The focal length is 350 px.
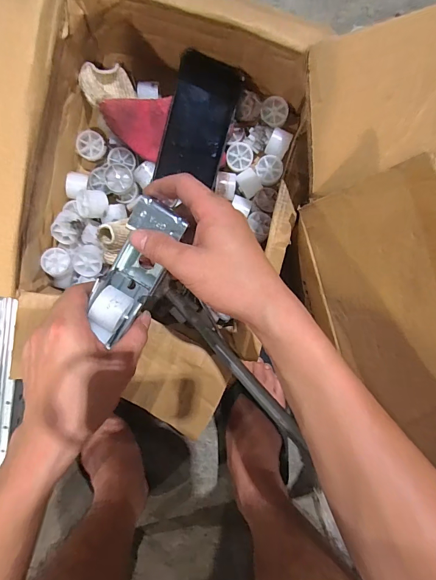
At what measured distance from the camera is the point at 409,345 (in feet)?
0.971

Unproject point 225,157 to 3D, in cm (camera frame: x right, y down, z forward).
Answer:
(0.9, -17.2, 45.0)

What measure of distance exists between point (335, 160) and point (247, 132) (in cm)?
16.6

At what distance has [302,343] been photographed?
0.770 feet

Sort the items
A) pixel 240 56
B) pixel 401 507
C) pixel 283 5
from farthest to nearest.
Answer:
pixel 283 5 → pixel 240 56 → pixel 401 507

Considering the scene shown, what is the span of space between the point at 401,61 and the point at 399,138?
0.063 metres

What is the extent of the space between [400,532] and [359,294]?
185 millimetres

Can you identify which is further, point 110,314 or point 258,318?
point 110,314

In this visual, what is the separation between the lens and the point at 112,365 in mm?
276

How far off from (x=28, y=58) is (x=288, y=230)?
299mm

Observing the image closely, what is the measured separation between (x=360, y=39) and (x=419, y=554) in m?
0.356

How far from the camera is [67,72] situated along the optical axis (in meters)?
0.391

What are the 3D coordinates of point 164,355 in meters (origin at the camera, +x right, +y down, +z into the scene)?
(-0.064, 0.079, 0.415)

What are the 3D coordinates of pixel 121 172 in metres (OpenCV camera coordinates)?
(-0.119, -0.145, 0.429)

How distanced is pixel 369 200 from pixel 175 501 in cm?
51.8

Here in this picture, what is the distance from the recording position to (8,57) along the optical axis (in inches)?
12.78

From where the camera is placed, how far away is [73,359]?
25.8 cm

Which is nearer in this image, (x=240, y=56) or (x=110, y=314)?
(x=110, y=314)

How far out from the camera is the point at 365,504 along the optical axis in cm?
21.8

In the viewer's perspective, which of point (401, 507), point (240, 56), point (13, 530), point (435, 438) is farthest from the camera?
point (240, 56)

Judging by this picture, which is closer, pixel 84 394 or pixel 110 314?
pixel 84 394

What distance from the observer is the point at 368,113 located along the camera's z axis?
1.019ft

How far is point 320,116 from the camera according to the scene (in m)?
0.296
